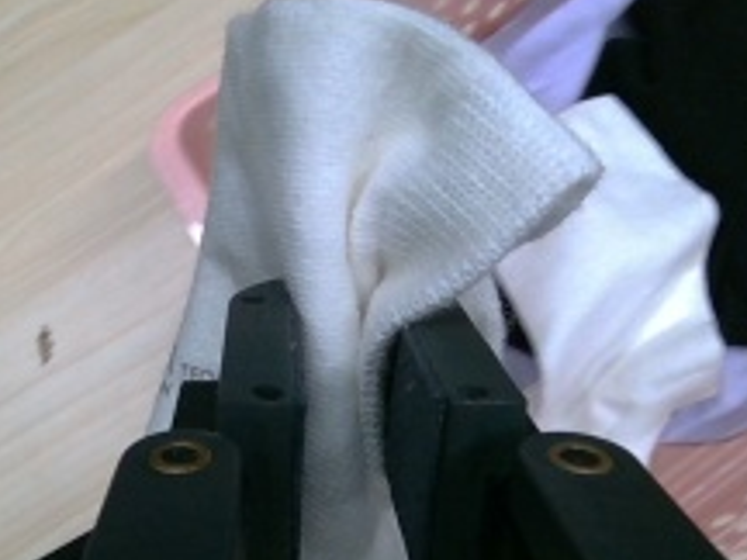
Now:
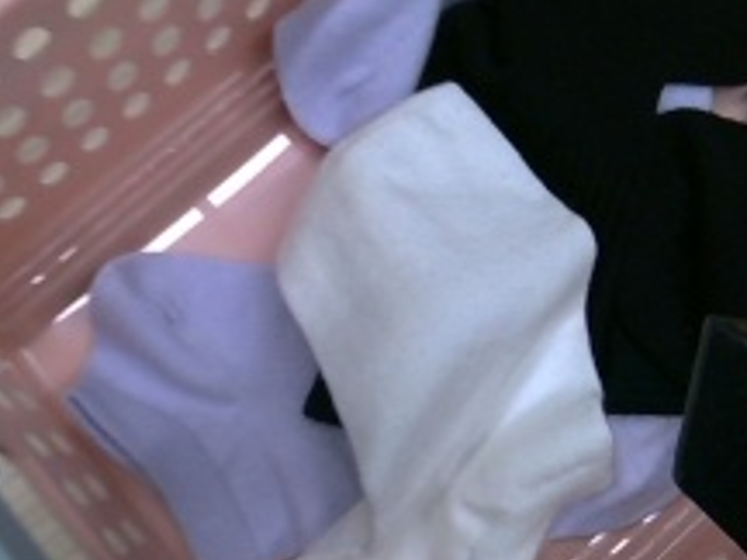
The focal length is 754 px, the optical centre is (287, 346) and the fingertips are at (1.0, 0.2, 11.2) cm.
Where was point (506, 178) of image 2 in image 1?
[651, 163]
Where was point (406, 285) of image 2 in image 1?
[576, 227]
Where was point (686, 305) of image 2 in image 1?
out of view
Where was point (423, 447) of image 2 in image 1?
[584, 341]
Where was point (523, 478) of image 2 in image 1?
[653, 378]
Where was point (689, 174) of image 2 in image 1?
out of view
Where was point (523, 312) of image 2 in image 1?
[660, 256]
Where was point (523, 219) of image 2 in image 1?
[662, 192]
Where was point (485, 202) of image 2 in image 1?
[635, 178]
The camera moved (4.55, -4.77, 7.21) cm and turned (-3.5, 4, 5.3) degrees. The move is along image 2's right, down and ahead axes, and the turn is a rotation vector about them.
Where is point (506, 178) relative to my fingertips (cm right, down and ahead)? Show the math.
Match in image 1: (651, 163)
Lens distortion: small
Corrected for the turn = (651, 163) rotated by (3.5, -4, -5.3) degrees = (574, 89)
Parallax in y = 89 - 178 = -89 px
Pixels from centre = 89 - 346 = -257 px
Depth = (focal length * move down - pixels from centre * move ahead) / parallax = (754 * (-4.77) - (-257) * 7.21) / (-89) = (-3596.58 - (-1852.97)) / (-89) = -1743.61 / (-89) = 19.6 cm
Right of the camera = (x - centre x) * depth / focal length = (506 - 287) * 19.6 / 754 = 5.7 cm
Down from the camera = (y - centre y) * depth / focal length = (178 - 346) * 19.6 / 754 = -4.4 cm
Offset = (right, down, depth) - fingertips = (5.7, -4.4, 19.6) - (1.0, 0.2, 11.2) = (4.7, -4.6, 8.4) cm
Between the fingers? no
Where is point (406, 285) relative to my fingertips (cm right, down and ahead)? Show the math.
Match in image 1: (576, 227)
Lens distortion: small
Corrected for the turn = (576, 227) rotated by (3.5, -4, -5.3) degrees = (506, 159)
Parallax in y = 159 - 285 = -126 px
Pixels from centre = 159 - 346 = -187 px
Depth = (focal length * move down - pixels from centre * move ahead) / parallax = (754 * (-4.77) - (-187) * 7.21) / (-126) = (-3596.58 - (-1348.27)) / (-126) = -2248.31 / (-126) = 17.8 cm
Right of the camera = (x - centre x) * depth / focal length = (406 - 287) * 17.8 / 754 = 2.8 cm
Down from the camera = (y - centre y) * depth / focal length = (285 - 346) * 17.8 / 754 = -1.4 cm
Offset = (right, down, depth) - fingertips = (2.8, -1.4, 17.8) - (1.0, 0.2, 11.2) = (1.8, -1.6, 6.6) cm
Between the fingers? no
